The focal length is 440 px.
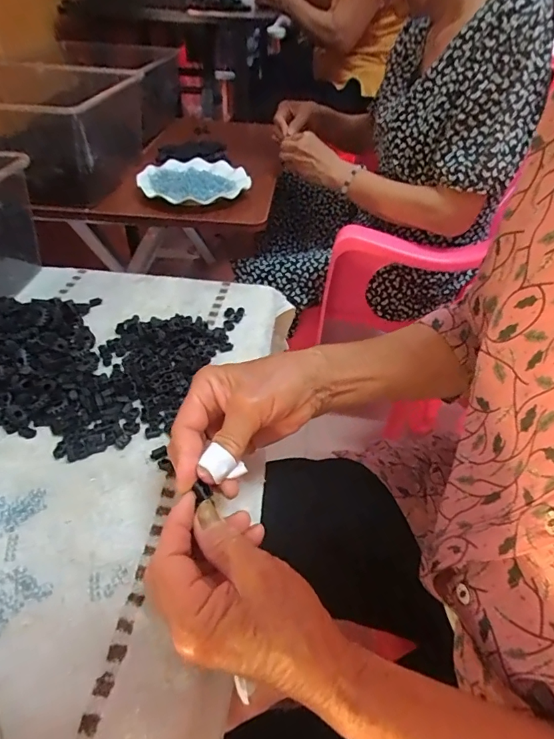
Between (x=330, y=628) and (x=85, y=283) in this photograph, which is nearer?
(x=330, y=628)

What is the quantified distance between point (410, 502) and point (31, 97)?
106.7cm

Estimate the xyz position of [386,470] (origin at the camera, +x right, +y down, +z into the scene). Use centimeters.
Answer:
(11.1, 10.2, 44.5)

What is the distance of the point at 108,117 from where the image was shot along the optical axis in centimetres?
84.1

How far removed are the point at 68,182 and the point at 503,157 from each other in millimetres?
656

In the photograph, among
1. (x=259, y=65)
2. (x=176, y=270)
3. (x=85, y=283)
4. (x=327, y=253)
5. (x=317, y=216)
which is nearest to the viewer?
(x=85, y=283)

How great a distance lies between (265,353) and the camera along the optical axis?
0.510 m

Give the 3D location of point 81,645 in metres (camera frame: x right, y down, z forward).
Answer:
(-0.125, 0.176, 0.283)

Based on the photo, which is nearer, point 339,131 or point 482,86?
point 482,86

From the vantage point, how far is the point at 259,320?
1.794ft

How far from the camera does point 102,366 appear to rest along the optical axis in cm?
46.6

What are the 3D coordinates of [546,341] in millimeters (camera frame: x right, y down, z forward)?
(161, -17, 265)

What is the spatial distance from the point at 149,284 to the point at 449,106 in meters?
0.524

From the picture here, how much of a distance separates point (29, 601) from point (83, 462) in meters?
0.114

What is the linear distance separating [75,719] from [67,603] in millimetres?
67

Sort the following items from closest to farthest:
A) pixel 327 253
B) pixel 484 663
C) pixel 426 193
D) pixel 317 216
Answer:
pixel 484 663
pixel 426 193
pixel 327 253
pixel 317 216

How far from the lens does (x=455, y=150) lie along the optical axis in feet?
2.192

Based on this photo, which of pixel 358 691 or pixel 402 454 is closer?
pixel 358 691

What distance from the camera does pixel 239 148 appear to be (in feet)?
3.182

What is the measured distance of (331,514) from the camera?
1.524 ft

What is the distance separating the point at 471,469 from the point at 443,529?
0.048 metres

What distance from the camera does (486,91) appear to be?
2.040 ft

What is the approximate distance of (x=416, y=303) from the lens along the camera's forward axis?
0.851 metres
